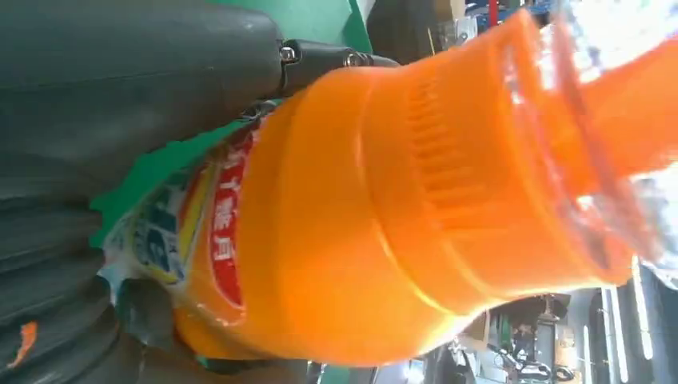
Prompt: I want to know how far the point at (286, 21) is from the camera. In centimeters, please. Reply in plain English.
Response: The estimated depth of the point at (286, 21) from the camera is 50.5 cm.

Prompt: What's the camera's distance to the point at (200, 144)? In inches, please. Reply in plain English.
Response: From where the picture was taken, the point at (200, 144) is about 14.0 in away.

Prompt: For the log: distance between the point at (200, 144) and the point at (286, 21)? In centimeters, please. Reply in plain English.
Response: The segment joining the point at (200, 144) and the point at (286, 21) has a length of 26.2 cm.

